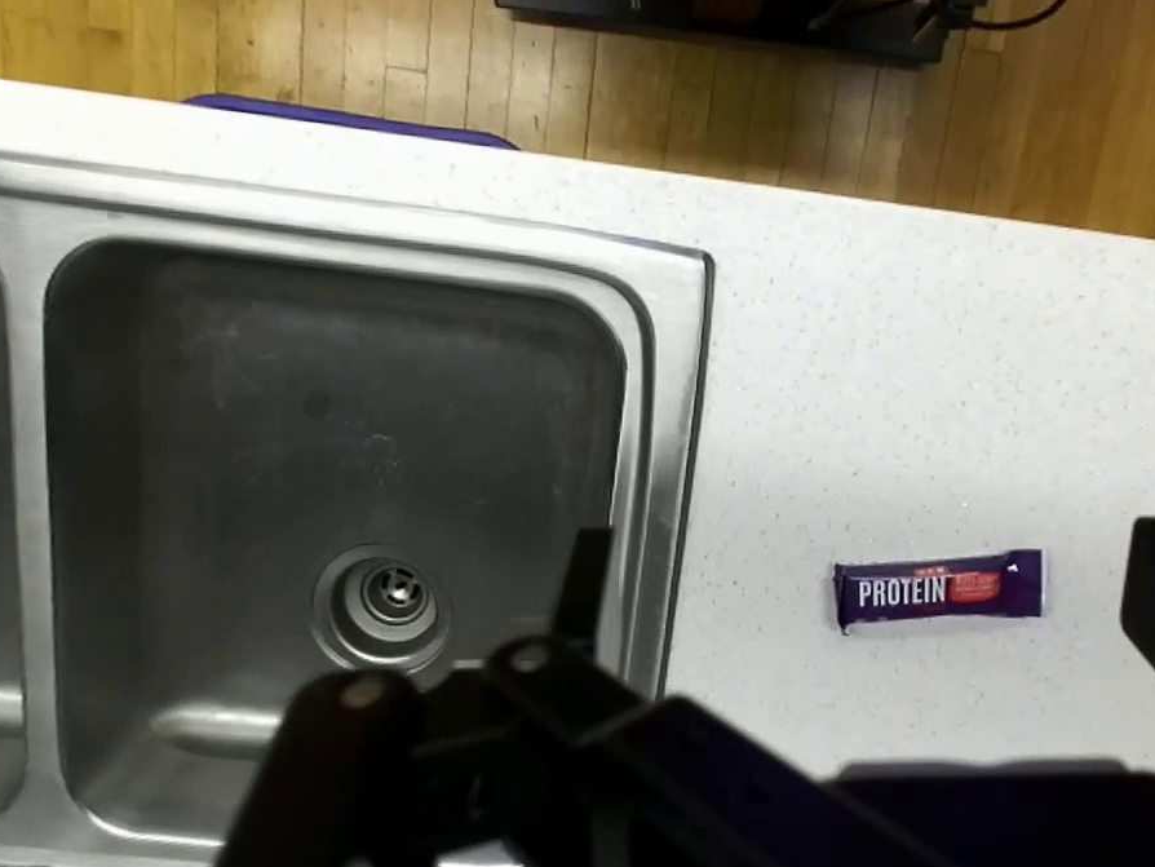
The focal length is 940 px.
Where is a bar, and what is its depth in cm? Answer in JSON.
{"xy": [941, 591], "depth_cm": 62.5}
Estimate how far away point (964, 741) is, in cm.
66.7
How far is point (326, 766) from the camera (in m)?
0.094
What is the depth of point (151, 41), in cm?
133.3
